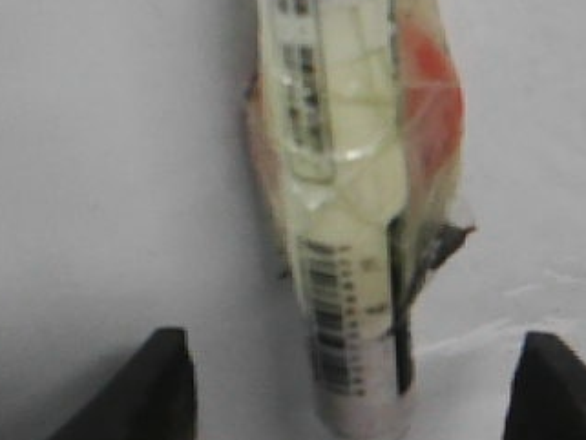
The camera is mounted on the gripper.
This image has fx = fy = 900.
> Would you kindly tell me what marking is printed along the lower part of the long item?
Black barcode-like stripes
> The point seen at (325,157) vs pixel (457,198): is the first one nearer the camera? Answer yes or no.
Yes
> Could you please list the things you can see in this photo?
I can see a long, pale item in clear wrapping with a red part, two dark gripper tips, and a light grey surface.
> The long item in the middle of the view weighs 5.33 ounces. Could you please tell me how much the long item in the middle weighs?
5.33 ounces
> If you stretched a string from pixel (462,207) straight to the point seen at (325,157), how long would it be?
6 cm
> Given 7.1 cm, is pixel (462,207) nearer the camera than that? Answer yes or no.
No
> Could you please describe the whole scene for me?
A blurry, close-up view shows a long, pale item in shiny clear wrapping on a light grey surface. Something red shows through on its right side, and dark printing runs along its length. Two dark gripper tips appear at the lower left and lower right.
